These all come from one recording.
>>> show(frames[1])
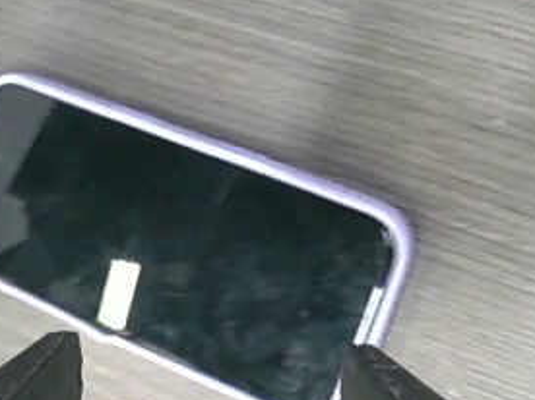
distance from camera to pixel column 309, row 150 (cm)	23.3
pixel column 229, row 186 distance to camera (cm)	23.1
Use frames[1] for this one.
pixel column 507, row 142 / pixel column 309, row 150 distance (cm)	5.6
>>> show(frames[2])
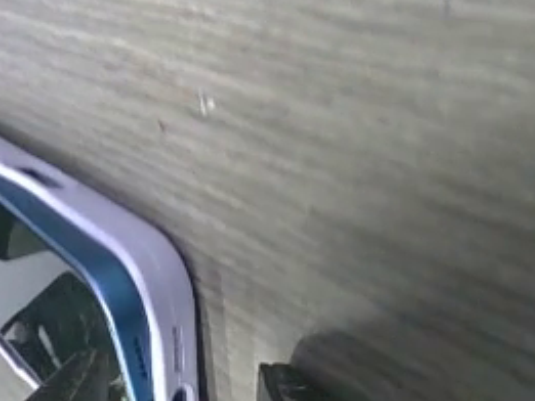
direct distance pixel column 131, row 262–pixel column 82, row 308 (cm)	3.0
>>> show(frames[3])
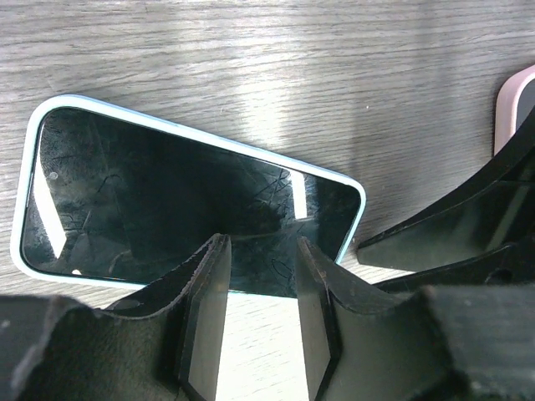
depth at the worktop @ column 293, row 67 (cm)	14.7
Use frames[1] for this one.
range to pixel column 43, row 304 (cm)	26.0
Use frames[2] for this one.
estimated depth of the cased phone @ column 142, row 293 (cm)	15.4
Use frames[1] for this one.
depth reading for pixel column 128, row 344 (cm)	25.1
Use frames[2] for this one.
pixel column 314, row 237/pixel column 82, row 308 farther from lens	pixel column 82, row 308
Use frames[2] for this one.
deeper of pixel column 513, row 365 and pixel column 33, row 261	pixel column 33, row 261
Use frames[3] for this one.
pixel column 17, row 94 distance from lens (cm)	11.6
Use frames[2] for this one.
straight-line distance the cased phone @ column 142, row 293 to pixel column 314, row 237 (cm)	4.4
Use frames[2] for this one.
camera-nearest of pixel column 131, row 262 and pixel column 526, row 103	pixel column 526, row 103
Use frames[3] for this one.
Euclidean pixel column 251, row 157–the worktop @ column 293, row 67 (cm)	4.5
